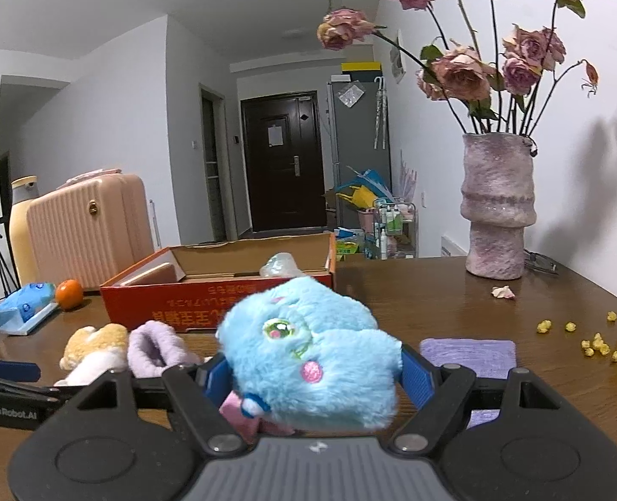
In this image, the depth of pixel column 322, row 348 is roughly 4.4 inches.
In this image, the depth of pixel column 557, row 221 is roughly 20.4 inches.
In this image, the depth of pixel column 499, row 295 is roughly 15.3 inches.
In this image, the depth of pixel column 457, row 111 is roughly 42.1 inches.
